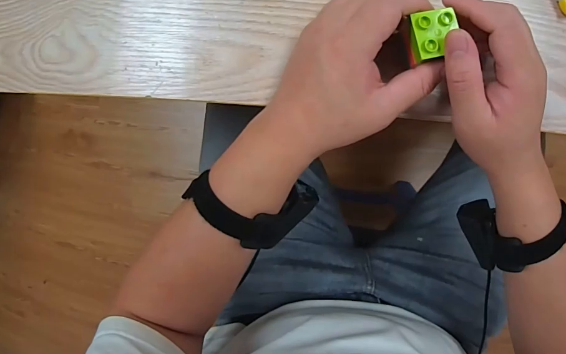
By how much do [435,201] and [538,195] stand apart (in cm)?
26.1

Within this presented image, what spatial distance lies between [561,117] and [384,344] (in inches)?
10.48

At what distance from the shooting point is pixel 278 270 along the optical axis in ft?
1.504

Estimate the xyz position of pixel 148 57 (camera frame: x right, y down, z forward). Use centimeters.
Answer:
(-12.1, -10.4, 31.7)

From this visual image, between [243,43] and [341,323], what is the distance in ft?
0.895

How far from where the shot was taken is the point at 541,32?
26.7 centimetres

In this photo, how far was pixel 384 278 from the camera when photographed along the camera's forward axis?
1.482ft

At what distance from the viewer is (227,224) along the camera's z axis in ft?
0.960

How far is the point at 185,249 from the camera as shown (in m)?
0.291

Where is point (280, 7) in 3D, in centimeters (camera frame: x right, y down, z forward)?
(-0.4, -13.9, 29.7)

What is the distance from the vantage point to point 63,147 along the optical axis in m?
1.134

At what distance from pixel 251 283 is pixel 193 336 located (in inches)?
5.82

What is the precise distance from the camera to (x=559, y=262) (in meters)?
0.256

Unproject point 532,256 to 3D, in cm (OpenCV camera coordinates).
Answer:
(20.5, 7.1, 26.7)

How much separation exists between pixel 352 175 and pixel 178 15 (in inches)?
34.10

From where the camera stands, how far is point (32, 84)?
34.2cm

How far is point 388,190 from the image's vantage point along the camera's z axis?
106.9 cm
